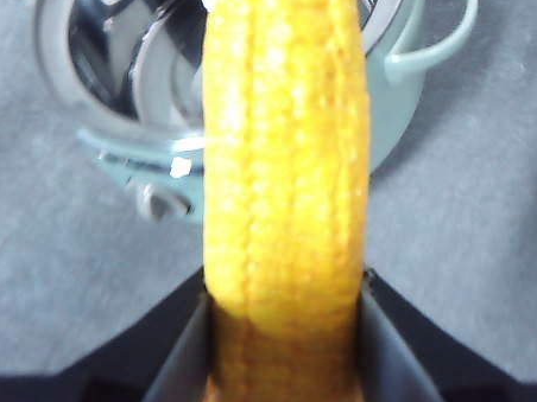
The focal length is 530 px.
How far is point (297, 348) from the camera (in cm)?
10.9
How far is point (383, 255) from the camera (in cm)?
35.9
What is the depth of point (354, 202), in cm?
10.5
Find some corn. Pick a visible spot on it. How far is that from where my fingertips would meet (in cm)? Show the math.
Where the fingertips would meet: at (290, 278), depth ≈ 13.4 cm
Corn: at (285, 99), depth ≈ 10.0 cm
Forward = object depth - fingertip depth = 10.0 - 13.4 = -3.4 cm
Right of the fingertips ≈ -0.1 cm
Down from the fingertips ≈ -4.0 cm
Straight-line distance = √(forward² + right² + down²) = √((-3.4)² + (-0.1)² + (-4.0)²) = 5.3 cm
